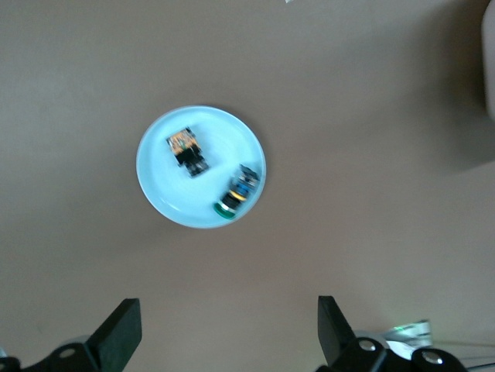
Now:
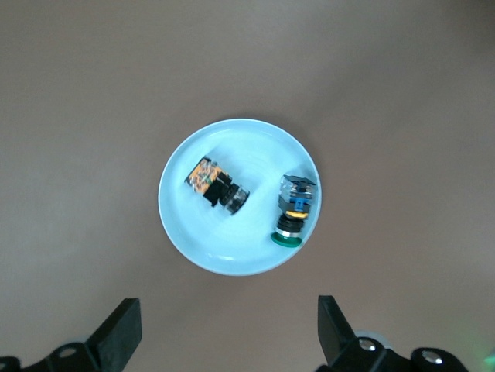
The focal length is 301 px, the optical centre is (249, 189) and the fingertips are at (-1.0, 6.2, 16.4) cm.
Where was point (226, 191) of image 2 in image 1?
[193, 159]
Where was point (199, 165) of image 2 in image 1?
[180, 132]
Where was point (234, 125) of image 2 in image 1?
[218, 114]
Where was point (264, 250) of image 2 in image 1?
[204, 213]
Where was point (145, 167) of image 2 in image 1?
[139, 116]
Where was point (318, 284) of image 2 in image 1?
[235, 252]
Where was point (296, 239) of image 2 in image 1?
[231, 213]
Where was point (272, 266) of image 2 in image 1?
[205, 226]
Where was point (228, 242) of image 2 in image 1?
[180, 196]
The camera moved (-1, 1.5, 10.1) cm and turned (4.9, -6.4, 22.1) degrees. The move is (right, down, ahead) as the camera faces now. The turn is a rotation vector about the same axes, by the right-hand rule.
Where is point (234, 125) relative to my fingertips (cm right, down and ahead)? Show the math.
In image 1: (218, 114)
Lens distortion: small
Without the rotation = (218, 114) rotated by (-4.9, 6.4, -22.1) degrees = (231, 151)
Disparity in y = 151 - 125 = 26 px
Pixels from centre = 151 - 189 = -38 px
Depth = (focal length × move down - pixels from centre × move ahead) / disparity = (301 × 1.5 - (-38) × 10.1) / 26 = (451.5 - (-383.8)) / 26 = 835.3 / 26 = 32.1 cm
Right of the camera = (x - centre x) × depth / focal length = (234 - 249) × 32.1 / 301 = -1.6 cm
Down from the camera = (y - centre y) × depth / focal length = (125 - 189) × 32.1 / 301 = -6.8 cm
From the fingertips = (right, down, depth) - fingertips = (-1.6, -6.8, 32.1) - (-1.0, 6.2, 16.4) = (-0.6, -13.0, 15.7) cm
Would the fingertips close on that exact spot? no
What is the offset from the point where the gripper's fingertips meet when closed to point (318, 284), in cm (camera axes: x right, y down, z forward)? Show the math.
In image 1: (235, 252)
Lens distortion: small
Without the rotation = (235, 252) rotated by (-4.9, 6.4, -22.1) degrees = (298, 273)
Disparity in x = 298 - 318 = -20 px
Pixels from centre = 298 - 249 = 49 px
Depth = (focal length × move right - pixels from centre × move ahead) / disparity = (301 × (-1) - 49 × 10.1) / (-20) = (-301 - 494.9) / (-20) = -795.9 / (-20) = 39.8 cm
Right of the camera = (x - centre x) × depth / focal length = (318 - 249) × 39.8 / 301 = 9.1 cm
Down from the camera = (y - centre y) × depth / focal length = (284 - 189) × 39.8 / 301 = 12.6 cm
From the fingertips = (right, down, depth) - fingertips = (9.1, 12.6, 39.8) - (-1.0, 6.2, 16.4) = (10.1, 6.4, 23.4) cm
Would the fingertips close on that exact spot? no
